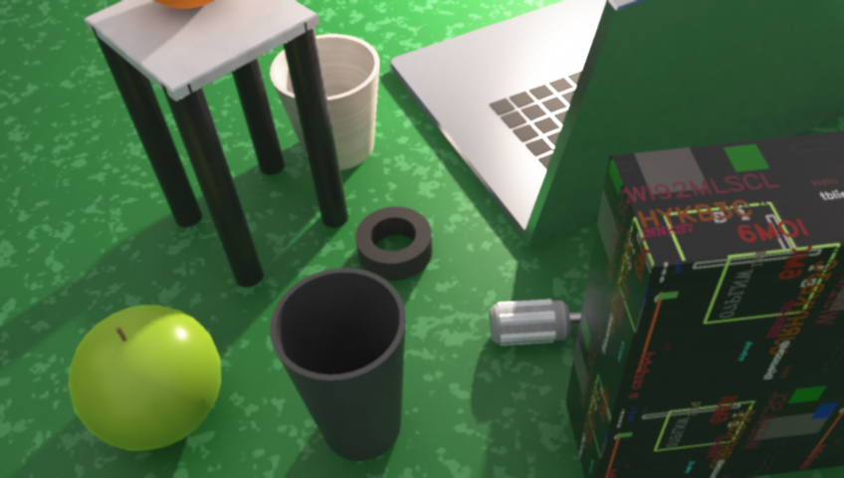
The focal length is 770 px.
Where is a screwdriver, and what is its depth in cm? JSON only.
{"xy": [530, 322], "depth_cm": 47.6}
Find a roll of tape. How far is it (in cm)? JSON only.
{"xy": [390, 226], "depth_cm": 55.4}
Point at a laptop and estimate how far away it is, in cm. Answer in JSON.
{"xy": [620, 92], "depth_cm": 41.3}
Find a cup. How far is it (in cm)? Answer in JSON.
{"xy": [344, 341], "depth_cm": 44.0}
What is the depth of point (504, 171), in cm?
58.3
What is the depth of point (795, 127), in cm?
59.5
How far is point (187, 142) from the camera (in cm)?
43.7
